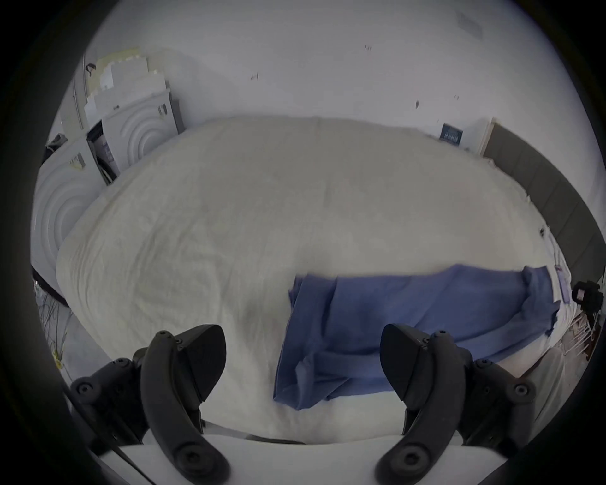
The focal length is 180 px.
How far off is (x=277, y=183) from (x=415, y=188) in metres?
0.32

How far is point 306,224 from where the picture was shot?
0.28 m

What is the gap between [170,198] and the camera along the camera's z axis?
1.089ft

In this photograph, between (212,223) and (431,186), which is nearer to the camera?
(212,223)

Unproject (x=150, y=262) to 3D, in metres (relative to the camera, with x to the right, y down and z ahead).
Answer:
(-0.255, 0.033, 0.225)

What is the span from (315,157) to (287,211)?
0.21 meters

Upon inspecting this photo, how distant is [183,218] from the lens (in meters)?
0.29

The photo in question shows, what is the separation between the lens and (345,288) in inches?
7.78

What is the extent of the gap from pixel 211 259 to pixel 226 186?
185mm

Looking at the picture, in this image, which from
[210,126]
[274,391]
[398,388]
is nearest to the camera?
[398,388]

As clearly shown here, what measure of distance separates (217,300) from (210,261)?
0.06 meters

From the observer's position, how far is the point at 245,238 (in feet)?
0.85

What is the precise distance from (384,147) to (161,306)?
697mm

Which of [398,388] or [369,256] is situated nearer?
[398,388]

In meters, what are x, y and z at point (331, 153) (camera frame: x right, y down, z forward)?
(0.074, -0.241, 0.440)

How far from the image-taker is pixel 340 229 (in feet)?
0.89

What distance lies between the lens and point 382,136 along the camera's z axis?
608 mm

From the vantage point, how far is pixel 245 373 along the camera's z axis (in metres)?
0.15

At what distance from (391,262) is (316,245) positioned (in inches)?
4.36

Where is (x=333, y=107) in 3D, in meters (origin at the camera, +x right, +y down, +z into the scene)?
(0.177, -0.795, 0.849)

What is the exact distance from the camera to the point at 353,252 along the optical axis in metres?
0.24

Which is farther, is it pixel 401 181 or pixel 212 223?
pixel 401 181

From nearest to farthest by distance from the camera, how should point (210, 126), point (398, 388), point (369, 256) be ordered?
point (398, 388), point (369, 256), point (210, 126)
